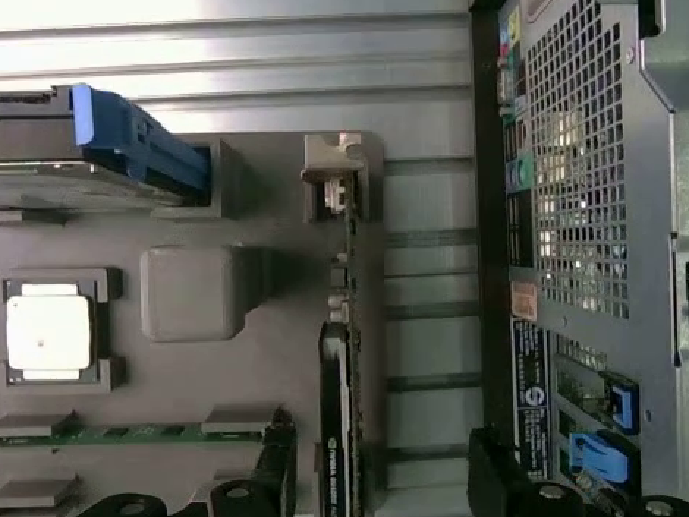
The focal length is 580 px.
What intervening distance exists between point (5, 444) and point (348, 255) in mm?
198

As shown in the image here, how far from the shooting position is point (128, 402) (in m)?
0.310

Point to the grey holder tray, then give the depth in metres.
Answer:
[185, 221], 0.298 metres

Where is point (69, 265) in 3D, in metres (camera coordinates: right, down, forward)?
(-0.144, 0.004, 0.306)

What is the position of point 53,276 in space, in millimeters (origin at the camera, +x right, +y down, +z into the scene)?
(-148, 9, 296)

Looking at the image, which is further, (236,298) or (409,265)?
(409,265)

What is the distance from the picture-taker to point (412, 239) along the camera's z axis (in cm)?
31.6

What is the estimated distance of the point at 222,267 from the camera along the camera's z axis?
171mm

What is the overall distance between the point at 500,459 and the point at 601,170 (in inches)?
4.22

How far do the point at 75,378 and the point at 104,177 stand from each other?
0.158m

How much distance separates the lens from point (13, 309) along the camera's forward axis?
0.961ft

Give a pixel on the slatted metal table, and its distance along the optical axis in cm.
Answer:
[185, 10], 31.1 cm

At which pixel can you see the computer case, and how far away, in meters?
[582,128], 0.200 meters

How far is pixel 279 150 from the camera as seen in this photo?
0.308m

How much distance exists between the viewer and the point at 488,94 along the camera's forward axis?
294 millimetres

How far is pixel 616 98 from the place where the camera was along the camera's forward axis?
6.93 inches

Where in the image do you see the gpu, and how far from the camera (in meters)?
(339, 421), 0.235 meters

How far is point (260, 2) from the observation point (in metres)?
0.311

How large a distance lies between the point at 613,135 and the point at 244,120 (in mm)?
196

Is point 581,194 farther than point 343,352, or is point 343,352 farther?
point 343,352

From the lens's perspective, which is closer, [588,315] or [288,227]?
[588,315]
